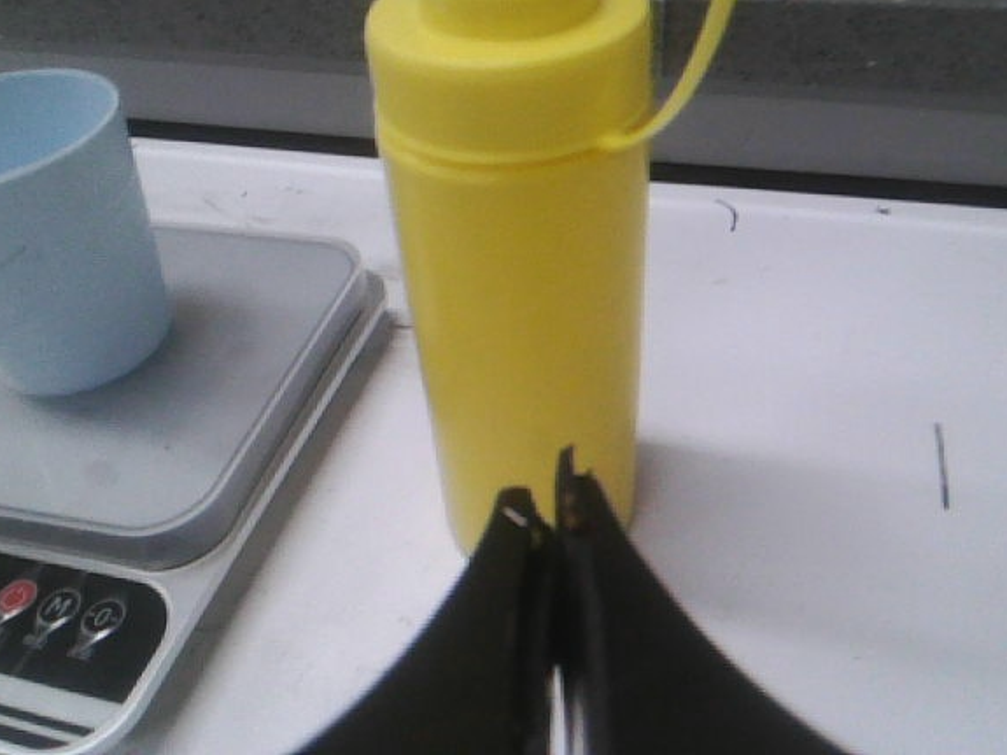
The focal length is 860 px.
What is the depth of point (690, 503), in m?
0.28
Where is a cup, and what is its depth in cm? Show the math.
Location: (76, 309)
Opposite edges: (76, 70), (76, 391)
Apparent span = 391 − 70 = 321 px
Physical span ≈ 10.0 cm
Depth = focal length × physical span / apparent span = 860 × 10.0 / 321 = 26.8 cm
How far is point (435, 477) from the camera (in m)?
0.29
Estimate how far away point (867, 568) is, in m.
0.26
